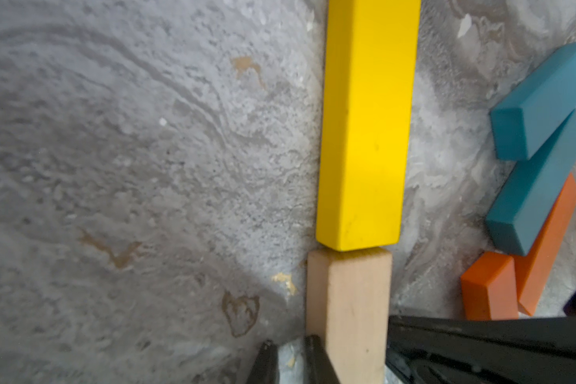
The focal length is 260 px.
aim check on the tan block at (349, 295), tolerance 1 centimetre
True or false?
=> false
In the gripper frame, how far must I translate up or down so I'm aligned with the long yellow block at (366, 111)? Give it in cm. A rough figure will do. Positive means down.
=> -7
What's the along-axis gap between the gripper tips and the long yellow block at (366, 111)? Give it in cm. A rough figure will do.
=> 2
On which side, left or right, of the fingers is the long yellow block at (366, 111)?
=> right
